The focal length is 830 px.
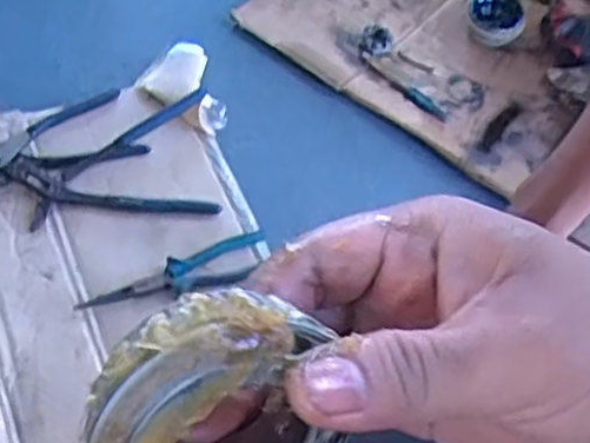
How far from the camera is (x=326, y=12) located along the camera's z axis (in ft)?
3.38

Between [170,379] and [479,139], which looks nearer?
[170,379]

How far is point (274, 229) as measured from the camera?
85.1 cm

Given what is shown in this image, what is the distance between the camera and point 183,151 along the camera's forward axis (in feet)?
3.01

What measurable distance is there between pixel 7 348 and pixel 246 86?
0.40 meters

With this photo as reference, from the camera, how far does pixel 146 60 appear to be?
1.02 meters

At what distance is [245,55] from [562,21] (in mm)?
395

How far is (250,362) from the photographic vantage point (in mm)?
192

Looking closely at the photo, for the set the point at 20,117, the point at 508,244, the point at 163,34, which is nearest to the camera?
the point at 508,244

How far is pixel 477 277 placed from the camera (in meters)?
0.22

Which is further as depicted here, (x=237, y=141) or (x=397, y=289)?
(x=237, y=141)

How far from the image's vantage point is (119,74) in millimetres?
1018

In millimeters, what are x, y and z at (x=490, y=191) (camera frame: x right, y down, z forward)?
(212, -33, 903)

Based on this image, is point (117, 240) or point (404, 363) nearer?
point (404, 363)

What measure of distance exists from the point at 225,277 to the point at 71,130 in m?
0.27

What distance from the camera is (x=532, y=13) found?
1052 millimetres

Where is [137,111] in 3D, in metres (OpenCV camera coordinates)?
(-0.180, -0.126, 0.943)

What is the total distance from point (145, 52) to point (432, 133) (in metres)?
0.38

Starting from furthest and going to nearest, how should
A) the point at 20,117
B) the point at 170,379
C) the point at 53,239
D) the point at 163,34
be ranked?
the point at 163,34 > the point at 20,117 > the point at 53,239 > the point at 170,379

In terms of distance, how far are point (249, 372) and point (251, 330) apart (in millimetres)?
11

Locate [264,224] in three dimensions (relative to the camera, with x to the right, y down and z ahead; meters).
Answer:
(-0.032, 0.003, 0.856)

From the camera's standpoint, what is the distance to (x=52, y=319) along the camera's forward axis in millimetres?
787

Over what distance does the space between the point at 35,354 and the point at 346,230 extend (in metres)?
0.61
